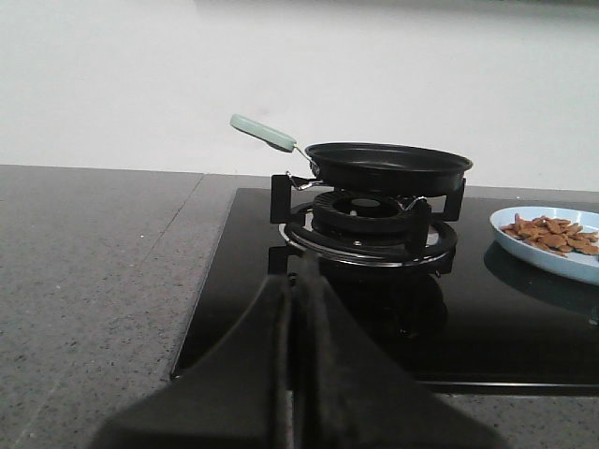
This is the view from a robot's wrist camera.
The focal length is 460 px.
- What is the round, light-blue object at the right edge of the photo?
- It is a plate.
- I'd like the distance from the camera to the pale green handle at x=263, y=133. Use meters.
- Its depth is about 0.422 metres.
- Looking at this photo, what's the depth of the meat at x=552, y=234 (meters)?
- Around 0.481 metres.
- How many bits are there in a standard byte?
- Eight bits
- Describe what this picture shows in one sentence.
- A dark pan with a pale green handle rests on a black stove on a grey speckled counter, next to a light blue plate of brown pieces, with a blurry dark gripper in the foreground.
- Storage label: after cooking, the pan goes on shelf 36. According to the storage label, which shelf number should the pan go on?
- The pan should go on shelf 36.
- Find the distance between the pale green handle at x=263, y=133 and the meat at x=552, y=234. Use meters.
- It's about 0.317 metres.
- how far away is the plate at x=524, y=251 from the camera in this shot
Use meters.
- I'd estimate 0.418 metres.
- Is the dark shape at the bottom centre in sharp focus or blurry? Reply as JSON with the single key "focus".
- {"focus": "blurry"}
